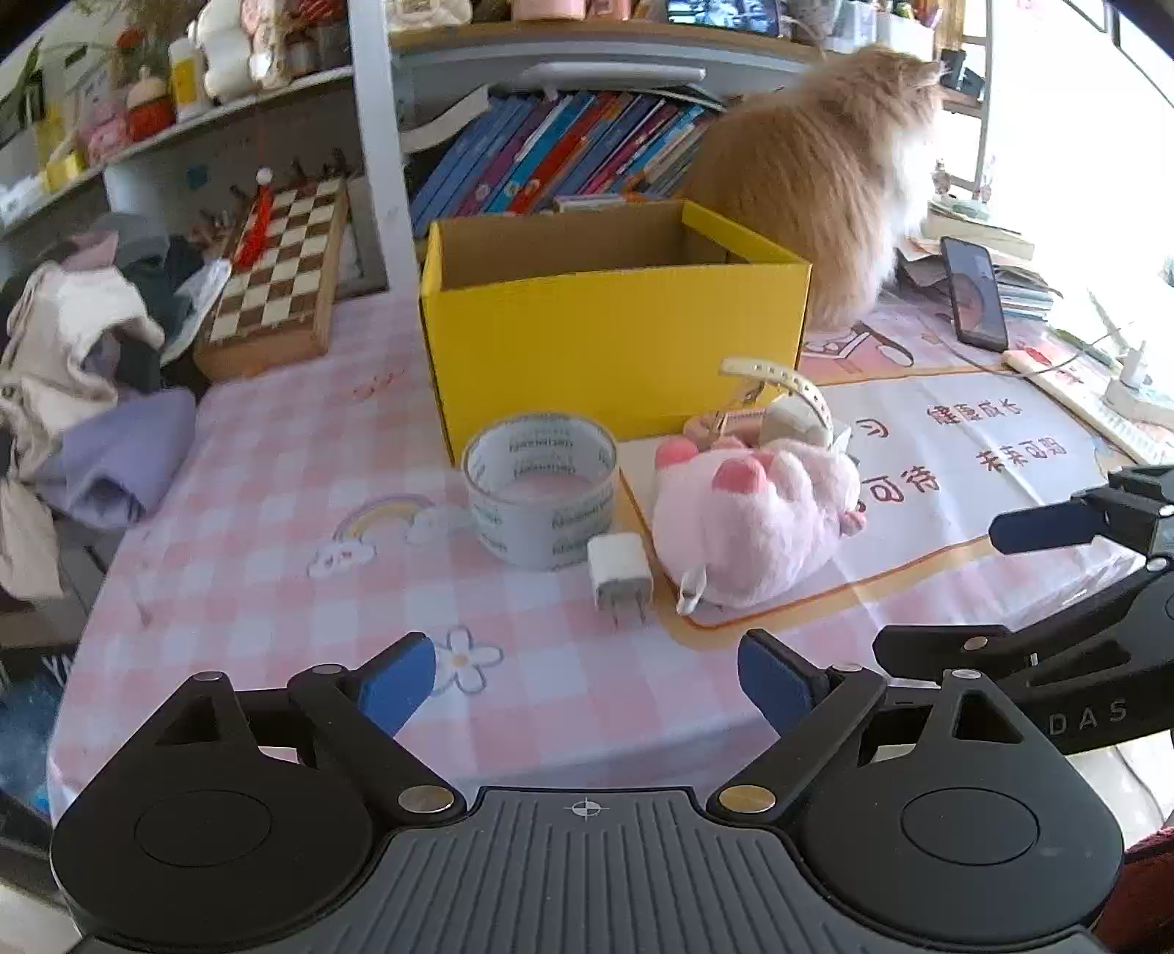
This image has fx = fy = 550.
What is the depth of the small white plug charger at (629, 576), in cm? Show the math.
Actual size: about 2.8 cm
Edges: (591, 582), (651, 574)
Apparent size = sqrt((651 - 591)^2 + (582 - 574)^2) = 61 px
Distance = focal length * actual size / apparent size = 550 * 2.8 / 61 = 25.2 cm
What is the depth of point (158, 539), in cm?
30.4
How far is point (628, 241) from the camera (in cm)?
47.1
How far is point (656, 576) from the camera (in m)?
0.279
